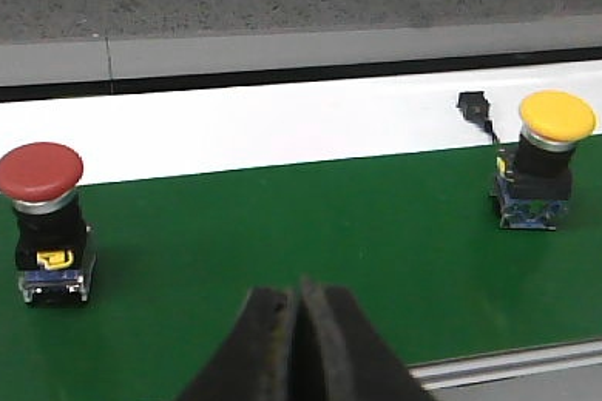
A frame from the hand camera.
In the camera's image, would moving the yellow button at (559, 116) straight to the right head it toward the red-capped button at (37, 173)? no
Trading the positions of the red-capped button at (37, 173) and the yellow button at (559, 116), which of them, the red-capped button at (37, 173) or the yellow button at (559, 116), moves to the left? the yellow button
